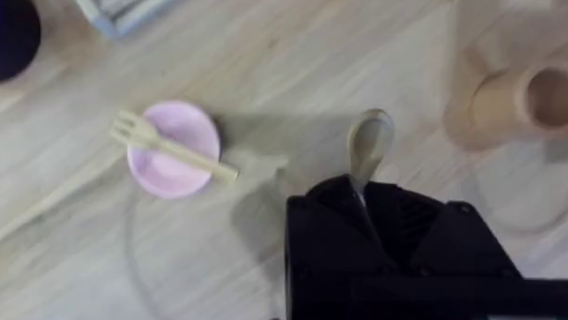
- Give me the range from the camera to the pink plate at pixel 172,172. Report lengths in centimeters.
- 29.6 cm
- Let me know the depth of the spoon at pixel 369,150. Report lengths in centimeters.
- 20.0 cm
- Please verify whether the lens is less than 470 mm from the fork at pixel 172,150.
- Yes
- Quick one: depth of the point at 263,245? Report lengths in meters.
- 0.302 m
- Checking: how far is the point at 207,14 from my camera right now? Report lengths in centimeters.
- 30.1 cm
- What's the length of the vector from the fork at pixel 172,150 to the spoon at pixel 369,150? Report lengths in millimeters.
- 177 mm
